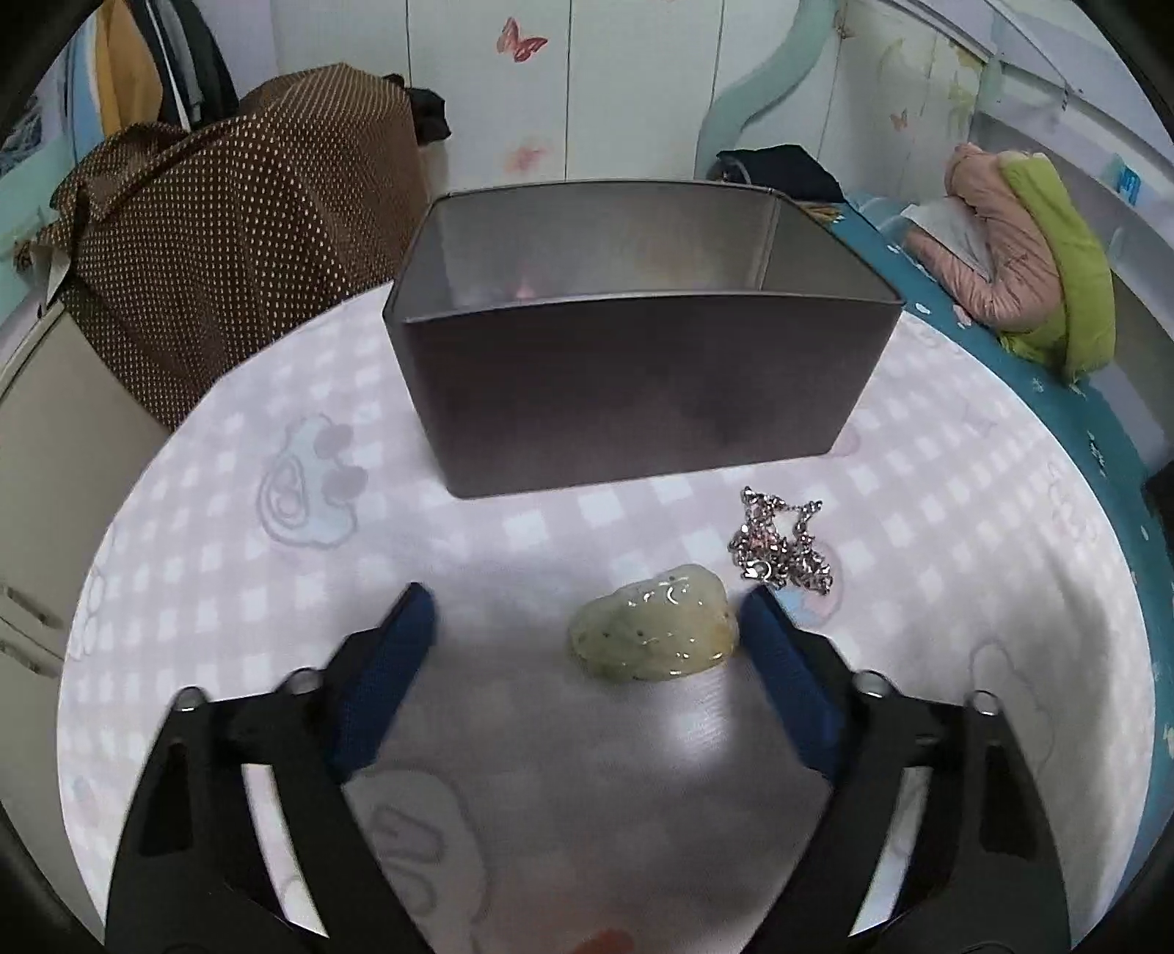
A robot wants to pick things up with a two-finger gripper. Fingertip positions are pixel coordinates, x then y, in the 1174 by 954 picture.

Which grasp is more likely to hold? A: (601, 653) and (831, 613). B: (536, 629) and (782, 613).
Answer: B

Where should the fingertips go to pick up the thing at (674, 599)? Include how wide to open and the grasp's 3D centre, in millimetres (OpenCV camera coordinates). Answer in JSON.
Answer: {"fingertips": [[513, 640], [799, 602]], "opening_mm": 80, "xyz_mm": [21, 40, 113]}

